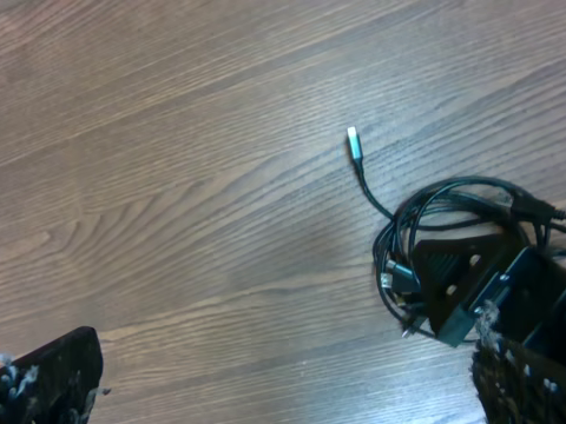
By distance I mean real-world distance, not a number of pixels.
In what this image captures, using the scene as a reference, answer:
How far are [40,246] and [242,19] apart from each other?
330 millimetres

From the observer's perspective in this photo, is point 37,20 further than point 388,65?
Yes

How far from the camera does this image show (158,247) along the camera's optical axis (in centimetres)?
40.4

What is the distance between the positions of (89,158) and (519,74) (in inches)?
17.28

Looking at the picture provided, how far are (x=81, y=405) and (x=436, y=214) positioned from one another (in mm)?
331

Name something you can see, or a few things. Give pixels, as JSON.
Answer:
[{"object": "cables", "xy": [429, 224]}]

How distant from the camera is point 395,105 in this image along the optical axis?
362 millimetres

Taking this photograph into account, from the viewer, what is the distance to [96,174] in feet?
1.37

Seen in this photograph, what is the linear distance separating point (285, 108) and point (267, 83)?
1.30 inches

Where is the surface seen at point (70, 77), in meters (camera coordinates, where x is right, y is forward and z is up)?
(-0.234, 0.423, 0.149)

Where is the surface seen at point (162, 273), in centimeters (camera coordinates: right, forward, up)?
(-12.6, 40.3, -6.5)

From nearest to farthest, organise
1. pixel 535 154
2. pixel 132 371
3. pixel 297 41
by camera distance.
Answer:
pixel 535 154
pixel 297 41
pixel 132 371

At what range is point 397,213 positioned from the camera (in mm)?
362

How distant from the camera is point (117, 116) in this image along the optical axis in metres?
0.41

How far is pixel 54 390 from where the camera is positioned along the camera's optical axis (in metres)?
0.08

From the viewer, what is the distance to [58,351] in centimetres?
7.9

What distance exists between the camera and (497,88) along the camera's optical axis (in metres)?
0.35
